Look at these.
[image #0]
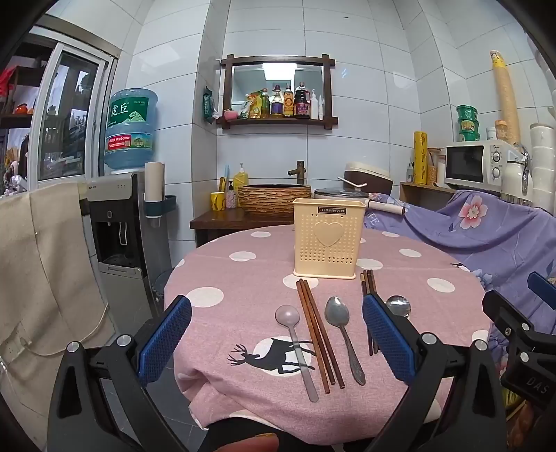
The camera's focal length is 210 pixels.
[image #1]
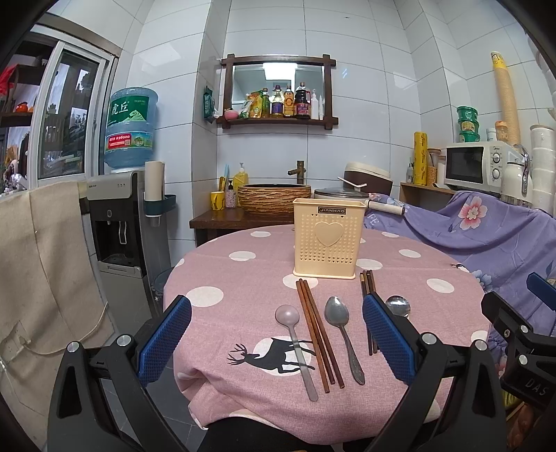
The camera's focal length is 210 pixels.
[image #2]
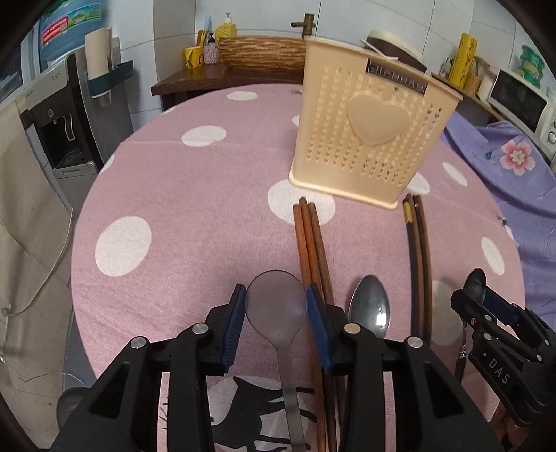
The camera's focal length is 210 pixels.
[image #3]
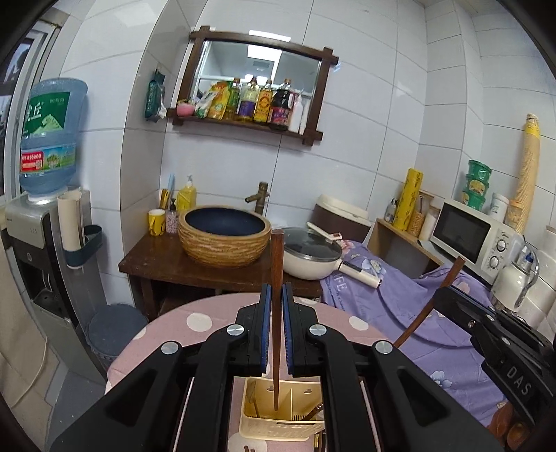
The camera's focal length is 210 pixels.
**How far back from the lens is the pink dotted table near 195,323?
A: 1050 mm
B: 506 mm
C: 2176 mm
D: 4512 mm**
B

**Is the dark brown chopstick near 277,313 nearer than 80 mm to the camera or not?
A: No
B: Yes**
A

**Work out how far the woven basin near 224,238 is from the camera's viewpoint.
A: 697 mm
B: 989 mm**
A

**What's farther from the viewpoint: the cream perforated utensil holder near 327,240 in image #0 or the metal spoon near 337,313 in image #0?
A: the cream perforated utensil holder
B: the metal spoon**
A

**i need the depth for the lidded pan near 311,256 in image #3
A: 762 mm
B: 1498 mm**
A

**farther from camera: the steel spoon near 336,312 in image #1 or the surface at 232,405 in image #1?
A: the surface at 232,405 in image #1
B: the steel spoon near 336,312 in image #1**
B

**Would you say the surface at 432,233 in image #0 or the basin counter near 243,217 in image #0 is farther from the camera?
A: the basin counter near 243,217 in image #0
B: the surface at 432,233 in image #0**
A

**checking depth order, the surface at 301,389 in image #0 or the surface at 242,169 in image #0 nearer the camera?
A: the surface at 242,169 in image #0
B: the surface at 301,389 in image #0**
B

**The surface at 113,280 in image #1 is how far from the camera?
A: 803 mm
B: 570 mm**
A

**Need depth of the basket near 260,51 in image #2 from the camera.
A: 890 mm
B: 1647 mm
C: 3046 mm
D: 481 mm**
D

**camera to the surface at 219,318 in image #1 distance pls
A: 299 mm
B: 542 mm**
A

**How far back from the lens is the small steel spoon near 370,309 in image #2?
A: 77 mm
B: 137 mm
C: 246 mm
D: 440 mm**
B

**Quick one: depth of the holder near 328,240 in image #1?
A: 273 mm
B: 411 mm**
B

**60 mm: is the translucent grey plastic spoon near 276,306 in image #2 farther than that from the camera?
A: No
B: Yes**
B

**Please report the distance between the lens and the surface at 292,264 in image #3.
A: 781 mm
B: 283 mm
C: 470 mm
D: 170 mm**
A

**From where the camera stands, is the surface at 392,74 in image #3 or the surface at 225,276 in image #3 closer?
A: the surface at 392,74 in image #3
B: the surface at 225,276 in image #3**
B

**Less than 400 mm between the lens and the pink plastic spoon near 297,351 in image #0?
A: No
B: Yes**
B

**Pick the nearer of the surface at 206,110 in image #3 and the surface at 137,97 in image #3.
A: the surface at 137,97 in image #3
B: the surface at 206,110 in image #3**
A

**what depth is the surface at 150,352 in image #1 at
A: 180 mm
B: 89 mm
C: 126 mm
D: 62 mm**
D

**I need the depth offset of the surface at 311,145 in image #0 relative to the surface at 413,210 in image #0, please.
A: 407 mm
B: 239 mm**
A

